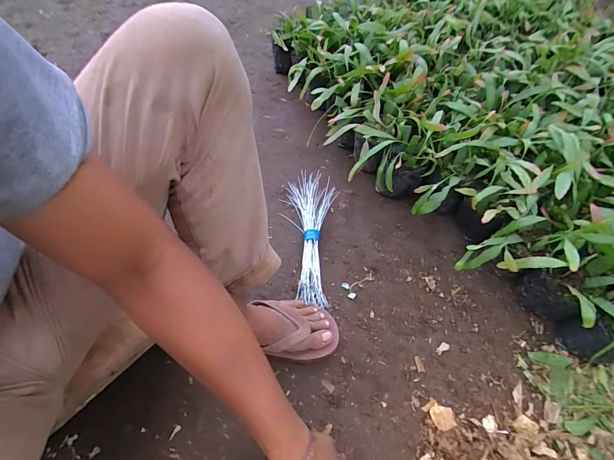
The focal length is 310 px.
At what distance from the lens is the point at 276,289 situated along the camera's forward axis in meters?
0.601

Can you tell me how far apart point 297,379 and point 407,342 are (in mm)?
210

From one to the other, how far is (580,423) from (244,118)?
673 millimetres

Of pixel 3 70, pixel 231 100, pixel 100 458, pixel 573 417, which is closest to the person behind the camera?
pixel 3 70

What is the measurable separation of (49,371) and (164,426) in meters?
0.227

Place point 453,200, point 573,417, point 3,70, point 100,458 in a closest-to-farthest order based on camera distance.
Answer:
point 3,70 → point 100,458 → point 573,417 → point 453,200

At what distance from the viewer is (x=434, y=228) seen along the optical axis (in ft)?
2.248

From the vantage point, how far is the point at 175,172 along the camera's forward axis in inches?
11.50

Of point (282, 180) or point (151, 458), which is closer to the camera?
point (151, 458)

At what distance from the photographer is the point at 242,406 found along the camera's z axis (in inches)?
10.35

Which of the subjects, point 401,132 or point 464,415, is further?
point 401,132

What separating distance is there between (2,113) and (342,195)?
0.622 metres

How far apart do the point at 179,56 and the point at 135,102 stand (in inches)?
2.12

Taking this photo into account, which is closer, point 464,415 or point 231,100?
point 231,100

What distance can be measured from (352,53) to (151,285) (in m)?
0.760

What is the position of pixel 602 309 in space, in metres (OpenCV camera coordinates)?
(0.461, 0.124, 0.480)

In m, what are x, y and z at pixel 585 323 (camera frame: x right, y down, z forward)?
(0.427, 0.143, 0.471)

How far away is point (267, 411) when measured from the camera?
0.865ft

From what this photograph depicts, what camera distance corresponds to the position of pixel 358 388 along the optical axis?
1.698 ft

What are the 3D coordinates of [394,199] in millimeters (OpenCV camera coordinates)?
(206, -71, 725)

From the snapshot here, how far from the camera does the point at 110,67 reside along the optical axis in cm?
25.3

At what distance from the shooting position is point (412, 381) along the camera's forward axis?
532 mm

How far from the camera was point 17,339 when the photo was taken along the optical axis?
11.27 inches
